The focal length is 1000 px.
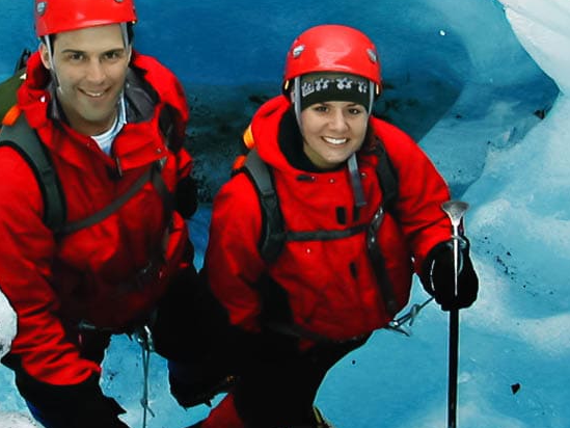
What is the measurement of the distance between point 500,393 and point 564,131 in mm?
862

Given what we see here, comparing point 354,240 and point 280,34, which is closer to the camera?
point 354,240

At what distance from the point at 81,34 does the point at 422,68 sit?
183 cm

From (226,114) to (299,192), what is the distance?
1619mm

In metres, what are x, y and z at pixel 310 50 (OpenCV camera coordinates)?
(0.05, -0.31, 1.92)

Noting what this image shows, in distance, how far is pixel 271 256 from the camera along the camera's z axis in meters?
2.01

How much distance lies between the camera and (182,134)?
2275mm

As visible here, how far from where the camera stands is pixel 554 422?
8.46 ft

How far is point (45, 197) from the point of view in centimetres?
184

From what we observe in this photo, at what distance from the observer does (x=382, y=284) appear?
6.94 feet

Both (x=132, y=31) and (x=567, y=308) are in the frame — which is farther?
(x=567, y=308)

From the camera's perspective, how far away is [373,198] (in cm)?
203

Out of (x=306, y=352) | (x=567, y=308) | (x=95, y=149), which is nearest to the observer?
(x=95, y=149)

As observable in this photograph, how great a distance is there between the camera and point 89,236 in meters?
1.95

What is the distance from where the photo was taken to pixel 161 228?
7.00ft

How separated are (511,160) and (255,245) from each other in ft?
4.78

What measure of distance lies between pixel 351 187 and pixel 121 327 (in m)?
0.67

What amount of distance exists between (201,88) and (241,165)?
5.14ft

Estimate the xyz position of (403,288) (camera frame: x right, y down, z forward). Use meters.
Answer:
(0.26, 0.16, 2.20)

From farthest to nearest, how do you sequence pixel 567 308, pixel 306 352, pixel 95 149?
pixel 567 308
pixel 306 352
pixel 95 149

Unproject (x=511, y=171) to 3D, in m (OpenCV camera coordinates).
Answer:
(0.71, -0.13, 3.18)

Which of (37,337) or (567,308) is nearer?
(37,337)

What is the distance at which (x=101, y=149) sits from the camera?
6.22 feet
